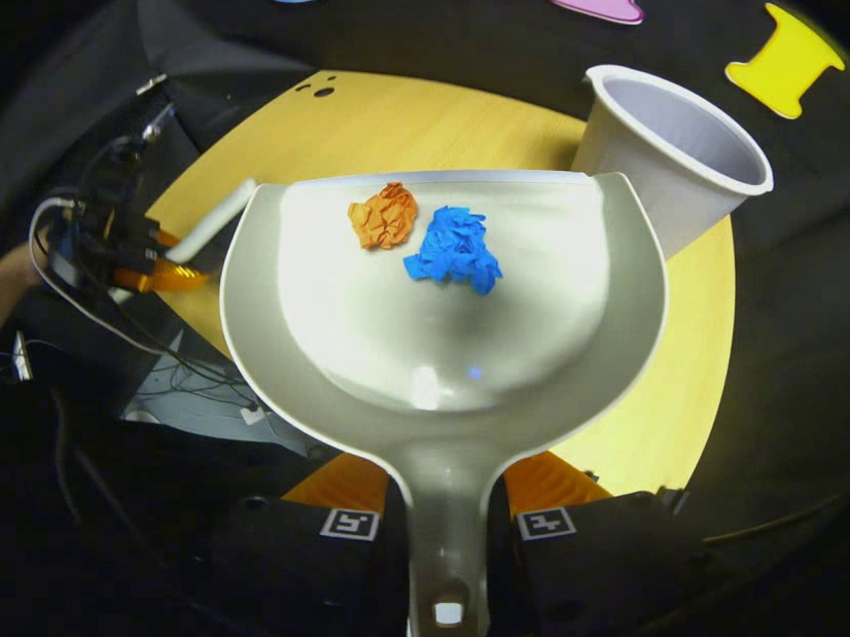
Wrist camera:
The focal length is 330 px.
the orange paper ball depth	16.1 cm
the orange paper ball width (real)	3.6 cm
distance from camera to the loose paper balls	15.7 cm
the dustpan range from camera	15.3 cm
